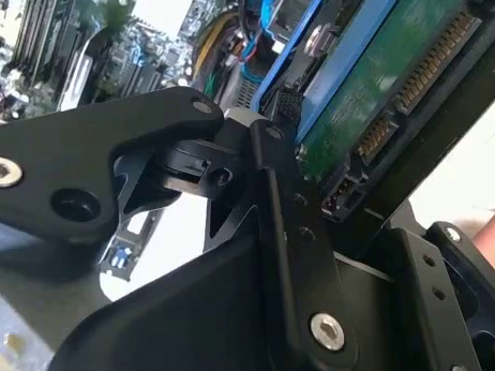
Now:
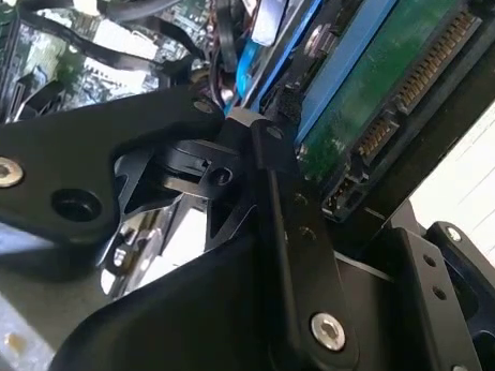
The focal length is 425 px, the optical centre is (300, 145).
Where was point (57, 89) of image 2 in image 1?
[109, 34]
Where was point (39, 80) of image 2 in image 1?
[93, 28]
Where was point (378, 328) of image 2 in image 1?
on the gripper
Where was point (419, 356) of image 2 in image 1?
on the gripper
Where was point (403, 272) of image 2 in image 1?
on the gripper
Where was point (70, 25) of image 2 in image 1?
out of view
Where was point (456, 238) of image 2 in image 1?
on the gripper
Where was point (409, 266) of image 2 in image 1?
on the gripper
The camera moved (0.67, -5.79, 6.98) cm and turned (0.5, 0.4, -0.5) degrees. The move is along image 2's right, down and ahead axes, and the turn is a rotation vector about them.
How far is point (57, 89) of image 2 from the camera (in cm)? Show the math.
Match in image 1: (109, 34)
Lens distortion: small
With the camera's turn undone = (109, 34) rotated by (-0.5, -0.4, 0.5) degrees = (107, 36)
Shift in y = 36 - 89 = -53 px
Pixels from centre = 36 - 145 = -109 px
Depth = (focal length × move down - pixels from centre × move ahead) / shift = (425 × (-5.79) - (-109) × 6.98) / (-53) = (-2460.75 - (-760.82)) / (-53) = -1699.93 / (-53) = 32.1 cm
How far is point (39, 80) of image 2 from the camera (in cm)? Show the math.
Match in image 1: (93, 28)
Lens distortion: small
With the camera's turn undone = (93, 28) rotated by (-0.5, -0.4, 0.5) degrees = (91, 30)
Shift in x = 91 - 39 = 52 px
Pixels from centre = 91 - 300 = -209 px
Depth = (focal length × move right - pixels from centre × move ahead) / shift = (425 × 0.67 - (-209) × 6.98) / 52 = (284.75 - (-1458.82)) / 52 = 1743.57 / 52 = 33.5 cm
